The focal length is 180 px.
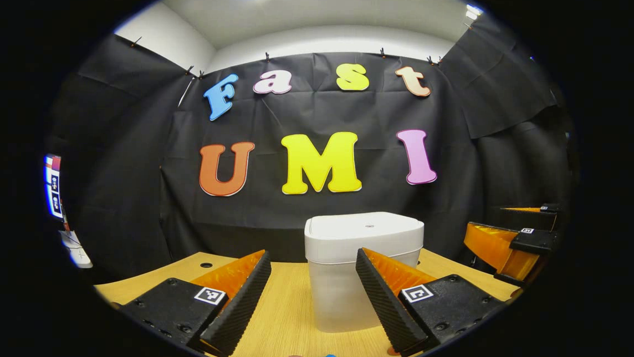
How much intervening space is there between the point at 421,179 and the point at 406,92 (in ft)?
1.74

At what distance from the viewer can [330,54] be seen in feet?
2.69

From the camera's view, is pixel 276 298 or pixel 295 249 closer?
pixel 276 298

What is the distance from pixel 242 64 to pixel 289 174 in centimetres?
86.5

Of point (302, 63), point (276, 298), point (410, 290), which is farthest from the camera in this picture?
point (302, 63)

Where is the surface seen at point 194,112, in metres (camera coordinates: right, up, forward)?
(-0.669, 0.409, 0.737)

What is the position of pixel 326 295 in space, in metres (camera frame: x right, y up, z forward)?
(0.015, -0.195, 0.206)

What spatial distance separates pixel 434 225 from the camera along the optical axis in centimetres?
68.1

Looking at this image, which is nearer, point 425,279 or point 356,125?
point 425,279

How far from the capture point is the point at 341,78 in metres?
0.80

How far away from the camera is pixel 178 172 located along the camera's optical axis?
65.3 cm

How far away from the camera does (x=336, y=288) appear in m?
0.20

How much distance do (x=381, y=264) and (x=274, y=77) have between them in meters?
1.02

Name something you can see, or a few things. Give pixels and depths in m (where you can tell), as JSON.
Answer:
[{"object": "white desktop bin", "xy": [363, 240], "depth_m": 0.203}, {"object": "light wooden desktop", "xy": [290, 318]}]

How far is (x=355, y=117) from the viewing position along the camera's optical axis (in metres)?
0.77

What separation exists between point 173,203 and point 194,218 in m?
0.15

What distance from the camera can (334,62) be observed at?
31.97 inches

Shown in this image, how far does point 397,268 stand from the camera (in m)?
0.10
